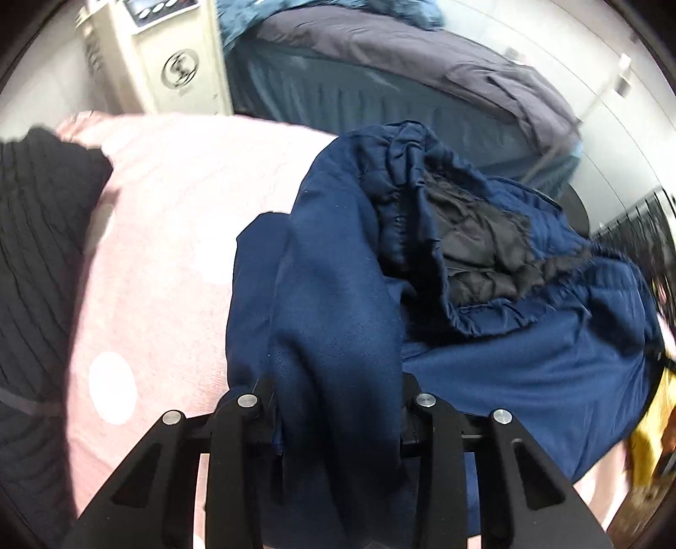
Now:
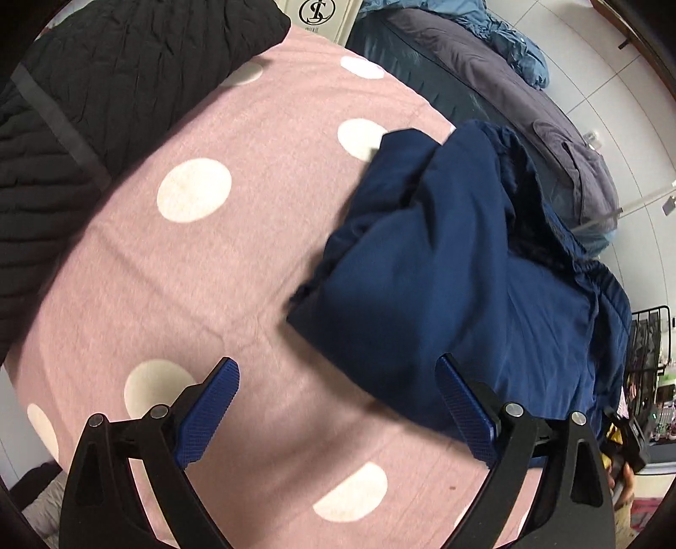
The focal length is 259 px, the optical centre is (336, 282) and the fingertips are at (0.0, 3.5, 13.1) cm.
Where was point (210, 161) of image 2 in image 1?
[109, 354]
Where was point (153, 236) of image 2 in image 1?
[109, 439]
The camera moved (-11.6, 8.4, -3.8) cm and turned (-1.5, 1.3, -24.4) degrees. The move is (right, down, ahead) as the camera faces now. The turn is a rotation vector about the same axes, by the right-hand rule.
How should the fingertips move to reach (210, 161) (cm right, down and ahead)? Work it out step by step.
In image 1: (109, 354)
Lens distortion: too large to triangulate
Depth by eye ≈ 20.6 cm
Right of the camera ≈ -12.1 cm
Down from the camera ≈ -11.6 cm
Offset = (right, down, depth) − fingertips = (-12.1, -11.6, 20.6) − (0.0, 3.5, 13.1) = (-12.1, -15.1, 7.5) cm
Between the fingers? no
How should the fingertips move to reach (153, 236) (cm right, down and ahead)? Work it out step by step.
In image 1: (109, 439)
Lens distortion: too large to triangulate
Depth by eye ≈ 17.5 cm
Right of the camera ≈ -15.5 cm
Down from the camera ≈ -3.9 cm
Offset = (right, down, depth) − fingertips = (-15.5, -3.9, 17.5) − (0.0, 3.5, 13.1) = (-15.5, -7.4, 4.4) cm
Between the fingers? no
